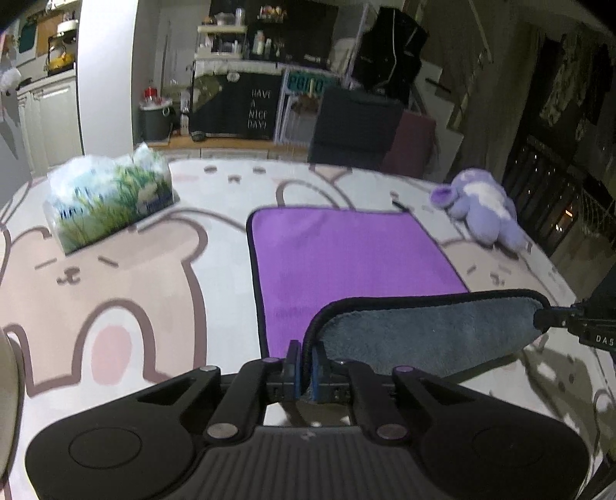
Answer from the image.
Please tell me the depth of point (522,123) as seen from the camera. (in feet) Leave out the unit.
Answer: 6.4
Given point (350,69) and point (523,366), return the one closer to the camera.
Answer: point (523,366)
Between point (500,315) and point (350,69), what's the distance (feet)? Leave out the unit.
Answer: 6.4
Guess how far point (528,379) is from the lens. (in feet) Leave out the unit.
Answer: 0.9
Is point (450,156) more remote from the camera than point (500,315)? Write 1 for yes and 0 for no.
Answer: 1
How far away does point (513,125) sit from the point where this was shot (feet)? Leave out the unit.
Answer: 6.6
